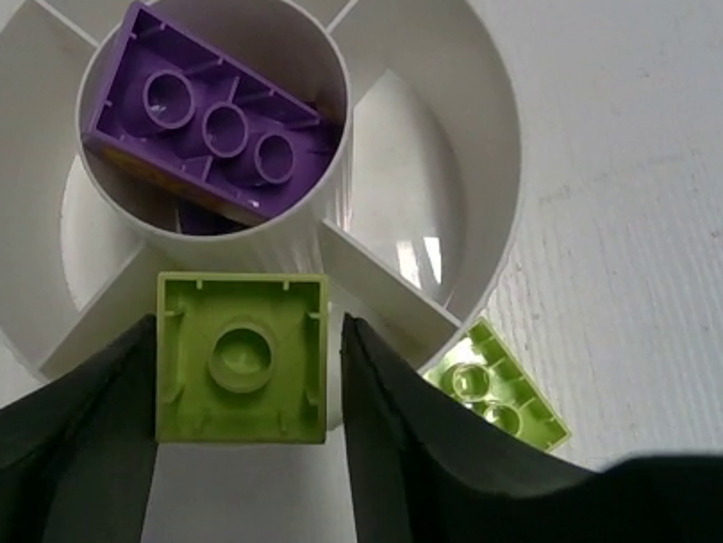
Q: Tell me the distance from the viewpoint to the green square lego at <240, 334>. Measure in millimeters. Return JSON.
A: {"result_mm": 138}
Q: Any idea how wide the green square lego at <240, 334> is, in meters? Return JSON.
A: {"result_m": 0.033}
